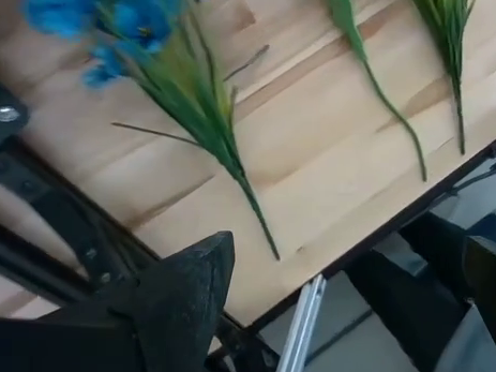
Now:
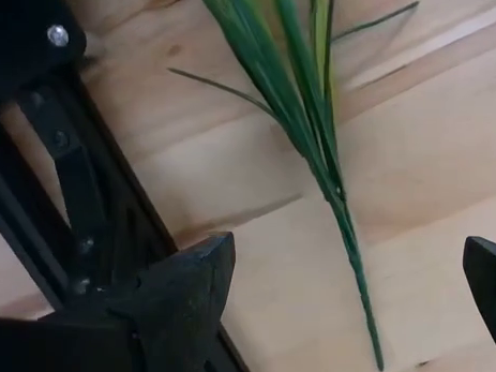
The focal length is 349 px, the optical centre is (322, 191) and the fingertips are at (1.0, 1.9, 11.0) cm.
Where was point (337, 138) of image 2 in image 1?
[236, 140]
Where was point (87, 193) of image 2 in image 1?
[70, 220]
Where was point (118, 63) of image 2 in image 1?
[44, 112]
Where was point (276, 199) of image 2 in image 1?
[196, 182]
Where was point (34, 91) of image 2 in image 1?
out of view
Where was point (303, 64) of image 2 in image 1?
[213, 110]
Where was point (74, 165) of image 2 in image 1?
[52, 204]
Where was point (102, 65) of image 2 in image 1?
[31, 118]
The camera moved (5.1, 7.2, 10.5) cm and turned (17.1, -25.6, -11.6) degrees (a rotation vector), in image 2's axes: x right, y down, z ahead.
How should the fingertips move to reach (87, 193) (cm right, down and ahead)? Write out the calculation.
In image 1: (70, 220)
Lens distortion: small
With the camera's turn undone = (70, 220) rotated by (-17.1, 25.6, 11.6) degrees = (243, 285)
Shift in x = 243 - 87 = 156 px
Pixels from centre = 243 - 322 = -79 px
Depth = (focal length * move right - pixels from centre * move ahead) / shift = (349 * 5.1 - (-79) * 10.5) / 156 = (1779.9 - (-829.5)) / 156 = 2609.4 / 156 = 16.7 cm
Right of the camera ≈ -11.4 cm
Down from the camera ≈ 0.1 cm
Offset = (right, down, depth) - fingertips = (-11.4, 0.1, 16.7) - (1.0, 1.9, 11.0) = (-12.4, -1.8, 5.7) cm
Between the fingers? no
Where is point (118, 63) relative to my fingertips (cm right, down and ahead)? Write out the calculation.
In image 1: (44, 112)
Lens distortion: small
With the camera's turn undone = (44, 112) rotated by (-17.1, 25.6, 11.6) degrees = (253, 195)
Shift in x = 253 - 118 = 135 px
Pixels from centre = 253 - 322 = -69 px
Depth = (focal length * move right - pixels from centre * move ahead) / shift = (349 * 5.1 - (-69) * 10.5) / 135 = (1779.9 - (-724.5)) / 135 = 2504.4 / 135 = 18.6 cm
Right of the camera ≈ -11.1 cm
Down from the camera ≈ -6.9 cm
Offset = (right, down, depth) - fingertips = (-11.1, -6.9, 18.6) - (1.0, 1.9, 11.0) = (-12.1, -8.8, 7.6) cm
Between the fingers? no
